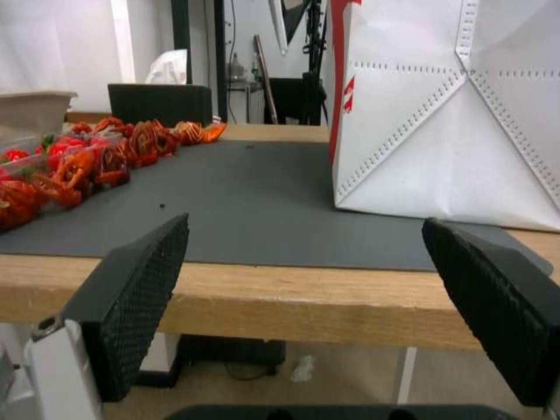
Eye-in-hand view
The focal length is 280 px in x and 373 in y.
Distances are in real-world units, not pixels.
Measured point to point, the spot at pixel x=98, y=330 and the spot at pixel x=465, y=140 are twenty-six centimetres apart.
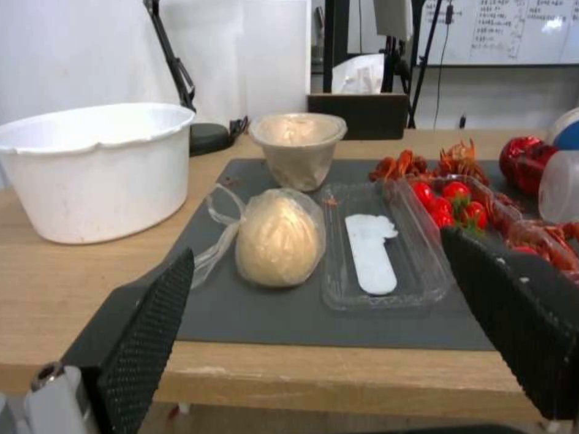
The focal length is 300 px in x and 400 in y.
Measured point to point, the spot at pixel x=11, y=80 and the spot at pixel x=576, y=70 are three hundred seventy-one centimetres apart.
